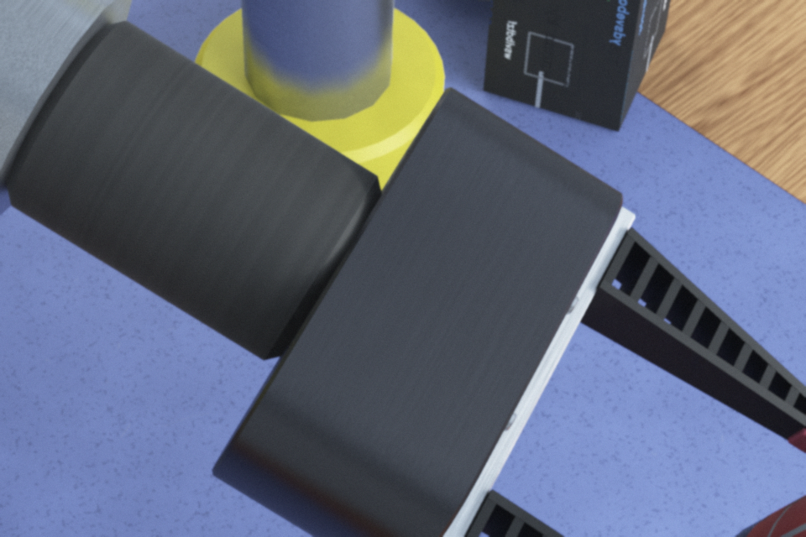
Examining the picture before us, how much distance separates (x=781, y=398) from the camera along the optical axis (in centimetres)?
48.4

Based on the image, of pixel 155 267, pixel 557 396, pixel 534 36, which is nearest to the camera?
pixel 155 267

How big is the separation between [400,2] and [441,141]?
481 millimetres

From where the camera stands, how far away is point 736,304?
815mm

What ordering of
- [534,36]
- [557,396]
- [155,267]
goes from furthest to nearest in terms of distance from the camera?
[534,36], [557,396], [155,267]

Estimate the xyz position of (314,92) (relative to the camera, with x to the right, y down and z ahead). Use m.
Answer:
(-0.037, -0.074, 0.814)

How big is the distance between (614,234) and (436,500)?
0.300 feet

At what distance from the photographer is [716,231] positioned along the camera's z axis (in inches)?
33.12

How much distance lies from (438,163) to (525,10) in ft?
1.31

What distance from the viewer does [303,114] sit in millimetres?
825

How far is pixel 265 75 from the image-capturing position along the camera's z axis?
81.9 cm

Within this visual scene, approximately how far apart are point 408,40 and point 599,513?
0.24 metres

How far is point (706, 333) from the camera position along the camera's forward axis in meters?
0.49

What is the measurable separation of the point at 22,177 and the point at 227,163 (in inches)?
1.88

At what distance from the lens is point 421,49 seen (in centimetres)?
85.8

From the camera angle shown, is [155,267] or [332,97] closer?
[155,267]

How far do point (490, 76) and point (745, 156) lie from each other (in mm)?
120

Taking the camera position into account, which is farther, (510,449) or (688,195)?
(688,195)

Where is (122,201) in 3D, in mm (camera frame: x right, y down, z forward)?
(-64, -15, 440)

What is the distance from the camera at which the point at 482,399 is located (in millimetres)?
437

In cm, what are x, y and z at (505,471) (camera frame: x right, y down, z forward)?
(4.0, 8.0, 75.8)

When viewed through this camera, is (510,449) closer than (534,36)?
Yes

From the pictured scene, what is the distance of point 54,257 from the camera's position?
821mm
